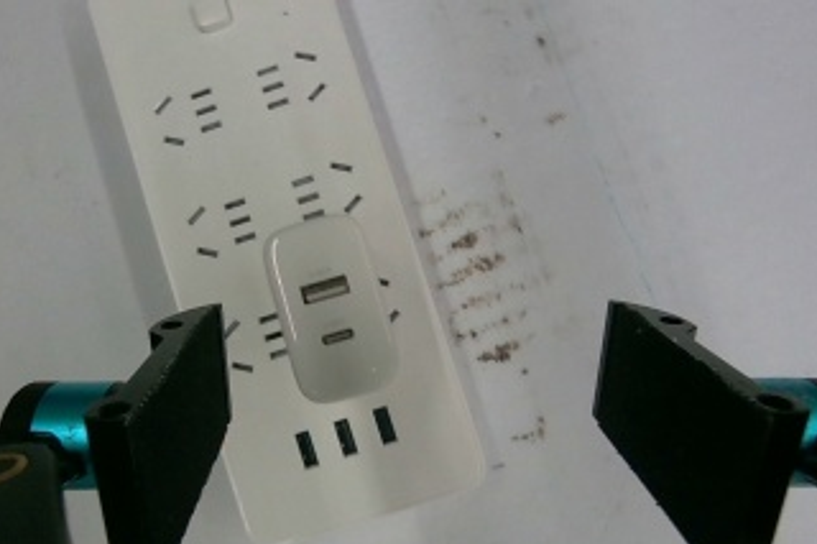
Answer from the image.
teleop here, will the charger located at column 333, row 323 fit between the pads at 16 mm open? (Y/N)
N
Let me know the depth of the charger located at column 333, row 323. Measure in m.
It's about 0.190 m away.
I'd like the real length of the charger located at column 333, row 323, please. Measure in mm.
Around 63 mm long.
